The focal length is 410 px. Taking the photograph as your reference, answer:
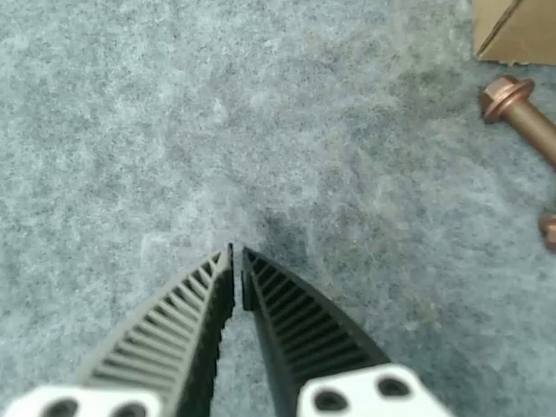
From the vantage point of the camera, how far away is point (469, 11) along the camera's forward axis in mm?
156

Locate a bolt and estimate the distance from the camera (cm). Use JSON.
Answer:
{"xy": [534, 128], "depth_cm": 13.7}

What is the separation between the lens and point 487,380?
0.432 feet

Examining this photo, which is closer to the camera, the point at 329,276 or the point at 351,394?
the point at 351,394

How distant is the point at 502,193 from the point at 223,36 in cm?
11.8

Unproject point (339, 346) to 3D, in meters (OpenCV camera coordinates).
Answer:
(0.013, 0.030, 0.089)

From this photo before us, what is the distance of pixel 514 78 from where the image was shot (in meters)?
0.138

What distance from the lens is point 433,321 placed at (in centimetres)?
13.6

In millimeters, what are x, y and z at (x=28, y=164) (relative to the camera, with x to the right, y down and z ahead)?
(-95, -17, 155)

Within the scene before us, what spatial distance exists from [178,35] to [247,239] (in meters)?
0.084

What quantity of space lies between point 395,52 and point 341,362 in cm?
11.8

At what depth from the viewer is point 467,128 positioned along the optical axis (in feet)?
0.483

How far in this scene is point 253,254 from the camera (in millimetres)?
124

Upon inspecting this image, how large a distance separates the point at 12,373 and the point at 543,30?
0.714 ft

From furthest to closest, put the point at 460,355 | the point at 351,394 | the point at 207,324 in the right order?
the point at 460,355 → the point at 207,324 → the point at 351,394

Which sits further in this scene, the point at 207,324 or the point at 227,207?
the point at 227,207

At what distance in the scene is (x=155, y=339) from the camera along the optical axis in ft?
0.295

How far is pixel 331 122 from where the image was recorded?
5.90 inches
